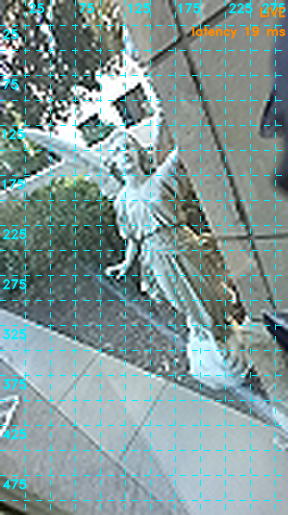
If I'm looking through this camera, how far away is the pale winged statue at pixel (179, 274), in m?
around 1.075 meters
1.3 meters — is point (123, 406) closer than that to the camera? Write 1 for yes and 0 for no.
0
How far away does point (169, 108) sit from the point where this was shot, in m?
around 0.502 meters
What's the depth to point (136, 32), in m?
around 0.446 meters
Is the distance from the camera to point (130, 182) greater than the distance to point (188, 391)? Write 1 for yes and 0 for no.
0
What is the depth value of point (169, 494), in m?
around 1.175 meters
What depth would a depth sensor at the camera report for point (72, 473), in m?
around 1.466 meters
